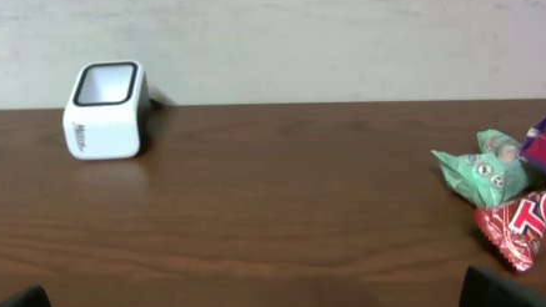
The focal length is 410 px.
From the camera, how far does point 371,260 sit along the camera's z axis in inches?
13.24

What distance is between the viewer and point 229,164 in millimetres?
474

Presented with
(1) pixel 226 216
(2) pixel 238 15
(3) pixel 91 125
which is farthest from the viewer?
(2) pixel 238 15

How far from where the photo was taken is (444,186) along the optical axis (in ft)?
1.399

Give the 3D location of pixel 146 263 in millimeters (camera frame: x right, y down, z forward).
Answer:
(-107, 94, 335)

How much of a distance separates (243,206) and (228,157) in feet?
0.328

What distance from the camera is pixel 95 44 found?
0.579 meters

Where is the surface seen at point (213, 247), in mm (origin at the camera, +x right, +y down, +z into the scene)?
(-53, 83, 351)

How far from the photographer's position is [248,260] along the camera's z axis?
0.337m

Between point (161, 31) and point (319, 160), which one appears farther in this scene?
point (161, 31)

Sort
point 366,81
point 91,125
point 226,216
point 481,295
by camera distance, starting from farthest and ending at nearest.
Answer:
point 366,81
point 91,125
point 226,216
point 481,295

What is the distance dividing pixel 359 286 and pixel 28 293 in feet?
0.878

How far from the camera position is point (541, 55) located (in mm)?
578

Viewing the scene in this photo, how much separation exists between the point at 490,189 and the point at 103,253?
1.147 feet

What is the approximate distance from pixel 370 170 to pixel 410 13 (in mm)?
238

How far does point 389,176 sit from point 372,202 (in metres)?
0.053

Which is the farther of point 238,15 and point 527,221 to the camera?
point 238,15

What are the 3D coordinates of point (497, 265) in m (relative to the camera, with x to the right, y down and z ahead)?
(0.178, 0.089, 0.330)

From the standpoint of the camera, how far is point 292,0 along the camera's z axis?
54.6 centimetres

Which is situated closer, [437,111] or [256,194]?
[256,194]

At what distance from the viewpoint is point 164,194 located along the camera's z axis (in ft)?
1.386

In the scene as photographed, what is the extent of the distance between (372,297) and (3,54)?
0.619 metres

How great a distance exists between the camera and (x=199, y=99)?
620 mm
